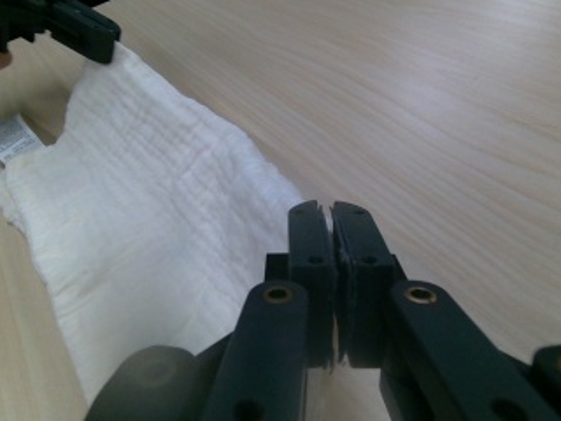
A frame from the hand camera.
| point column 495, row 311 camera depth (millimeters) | 162 |
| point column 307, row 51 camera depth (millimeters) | 328 |
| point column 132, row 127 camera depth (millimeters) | 264 |
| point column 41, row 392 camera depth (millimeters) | 174 |
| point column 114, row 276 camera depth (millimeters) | 205 |
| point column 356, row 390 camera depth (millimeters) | 152 |
